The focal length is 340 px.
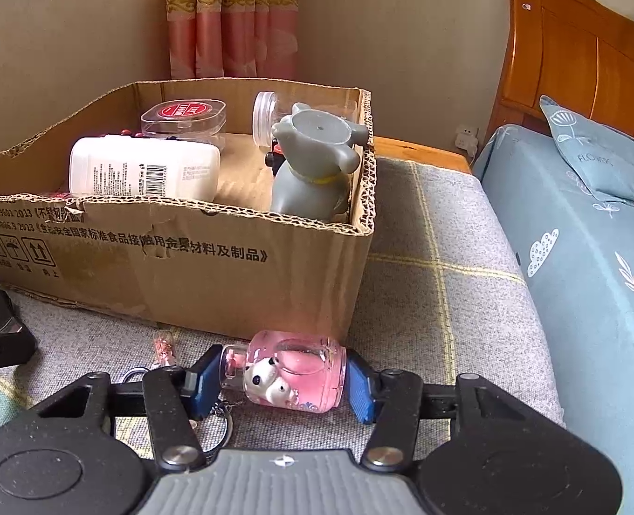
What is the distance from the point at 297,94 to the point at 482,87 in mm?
1127

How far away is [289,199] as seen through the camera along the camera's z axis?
0.180 meters

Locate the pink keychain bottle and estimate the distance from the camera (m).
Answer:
[288, 374], 0.119 m

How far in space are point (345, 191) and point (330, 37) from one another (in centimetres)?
117.6

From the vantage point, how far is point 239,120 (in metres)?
0.333

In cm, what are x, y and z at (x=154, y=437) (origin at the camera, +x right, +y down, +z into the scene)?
(-3.2, 3.6, 5.8)

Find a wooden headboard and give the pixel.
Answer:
(584,58)

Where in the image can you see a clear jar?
(265,111)

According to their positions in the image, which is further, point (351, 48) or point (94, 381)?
point (351, 48)

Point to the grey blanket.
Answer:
(435, 281)

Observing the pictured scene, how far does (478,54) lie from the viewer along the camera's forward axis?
101.5cm

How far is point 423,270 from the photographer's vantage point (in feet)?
0.738

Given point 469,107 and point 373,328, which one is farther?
point 469,107

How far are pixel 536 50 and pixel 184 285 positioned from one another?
4.151 ft

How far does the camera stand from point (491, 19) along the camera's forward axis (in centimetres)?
91.4

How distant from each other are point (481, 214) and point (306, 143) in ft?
0.669

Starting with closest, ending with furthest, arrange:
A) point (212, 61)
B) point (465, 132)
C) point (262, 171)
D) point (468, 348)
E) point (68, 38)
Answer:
point (468, 348)
point (262, 171)
point (68, 38)
point (212, 61)
point (465, 132)

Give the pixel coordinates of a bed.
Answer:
(599, 258)

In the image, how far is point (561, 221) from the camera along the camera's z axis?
607 mm

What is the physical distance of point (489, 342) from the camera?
0.600 ft

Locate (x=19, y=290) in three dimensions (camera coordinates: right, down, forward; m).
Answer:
(-0.197, 0.020, 0.167)

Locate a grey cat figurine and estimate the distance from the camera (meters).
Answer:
[311,168], 0.166 meters

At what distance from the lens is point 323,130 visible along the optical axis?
6.31 inches
